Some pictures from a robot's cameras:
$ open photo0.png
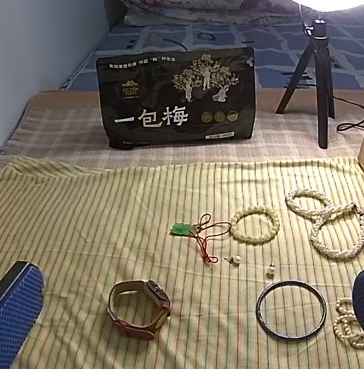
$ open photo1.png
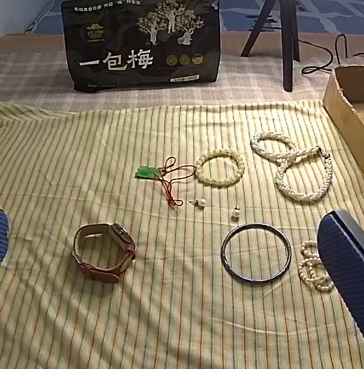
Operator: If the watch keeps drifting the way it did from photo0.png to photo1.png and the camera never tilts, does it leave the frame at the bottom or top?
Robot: Top
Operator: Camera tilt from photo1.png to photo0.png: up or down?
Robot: Up
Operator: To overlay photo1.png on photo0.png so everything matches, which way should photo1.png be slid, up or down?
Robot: Down
